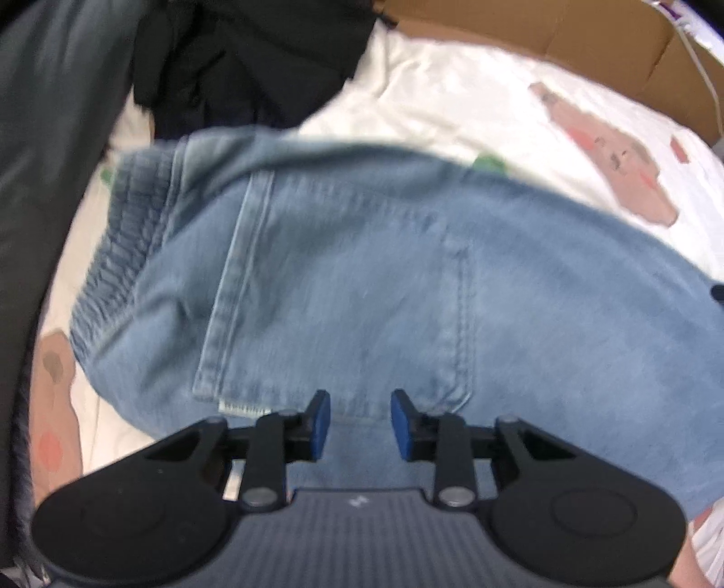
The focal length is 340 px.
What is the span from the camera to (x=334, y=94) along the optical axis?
0.285 metres

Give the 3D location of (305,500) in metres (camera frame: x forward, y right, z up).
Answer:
(0.062, -0.011, -0.038)

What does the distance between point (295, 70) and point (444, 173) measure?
18.8 centimetres

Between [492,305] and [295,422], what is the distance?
7.01 inches

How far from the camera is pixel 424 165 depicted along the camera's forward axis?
0.239 m

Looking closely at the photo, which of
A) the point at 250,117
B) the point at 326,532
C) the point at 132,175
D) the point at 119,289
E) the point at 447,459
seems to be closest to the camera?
the point at 326,532

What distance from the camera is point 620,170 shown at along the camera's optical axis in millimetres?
299

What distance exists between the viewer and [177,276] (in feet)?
0.630

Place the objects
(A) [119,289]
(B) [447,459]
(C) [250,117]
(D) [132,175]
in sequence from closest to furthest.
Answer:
1. (B) [447,459]
2. (D) [132,175]
3. (A) [119,289]
4. (C) [250,117]

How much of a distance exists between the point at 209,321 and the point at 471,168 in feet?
0.767

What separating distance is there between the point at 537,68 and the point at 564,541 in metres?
0.563

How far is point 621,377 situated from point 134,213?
1.308ft

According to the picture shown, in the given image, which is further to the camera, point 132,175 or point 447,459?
point 132,175

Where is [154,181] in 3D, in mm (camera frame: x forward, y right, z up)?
(182, -135, 91)

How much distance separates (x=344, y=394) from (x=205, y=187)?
0.540ft

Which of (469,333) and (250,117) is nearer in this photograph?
(469,333)

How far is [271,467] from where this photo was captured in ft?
0.243

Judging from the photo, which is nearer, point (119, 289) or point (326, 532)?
point (326, 532)

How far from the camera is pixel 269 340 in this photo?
0.678 ft

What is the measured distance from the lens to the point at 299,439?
9.7 cm

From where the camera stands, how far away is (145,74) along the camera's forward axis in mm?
240

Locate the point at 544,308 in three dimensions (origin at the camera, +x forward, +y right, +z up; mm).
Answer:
(233, 144, 8)

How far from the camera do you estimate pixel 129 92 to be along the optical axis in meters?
0.247
